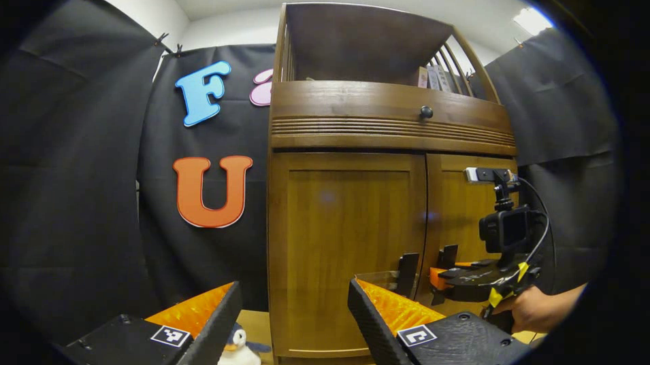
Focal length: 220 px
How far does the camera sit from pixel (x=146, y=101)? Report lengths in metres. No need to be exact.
0.55 m.
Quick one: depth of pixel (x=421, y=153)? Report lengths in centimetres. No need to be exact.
35 cm.
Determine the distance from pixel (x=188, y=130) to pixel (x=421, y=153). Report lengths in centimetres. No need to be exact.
76 cm.
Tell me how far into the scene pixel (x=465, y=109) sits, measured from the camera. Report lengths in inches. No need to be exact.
14 in.
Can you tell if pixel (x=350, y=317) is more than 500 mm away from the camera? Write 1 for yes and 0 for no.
0
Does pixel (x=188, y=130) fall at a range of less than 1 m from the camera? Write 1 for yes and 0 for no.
1
